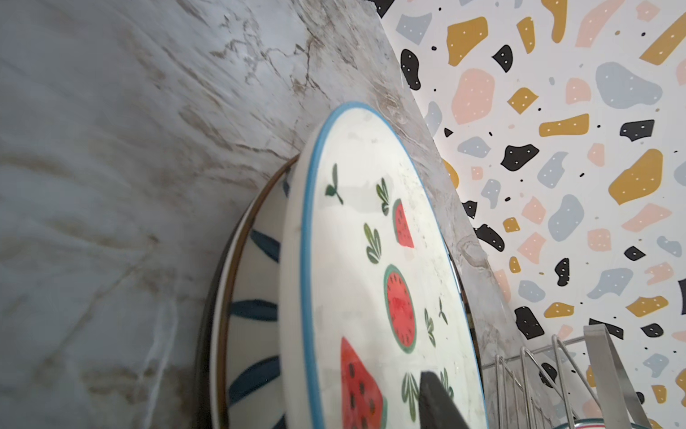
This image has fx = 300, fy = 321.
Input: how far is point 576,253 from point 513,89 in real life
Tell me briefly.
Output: approx 0.221m
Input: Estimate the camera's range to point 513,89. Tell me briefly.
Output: Maybe 0.349m.
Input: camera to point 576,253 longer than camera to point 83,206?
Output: yep
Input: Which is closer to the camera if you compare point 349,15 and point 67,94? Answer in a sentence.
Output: Point 67,94 is closest.
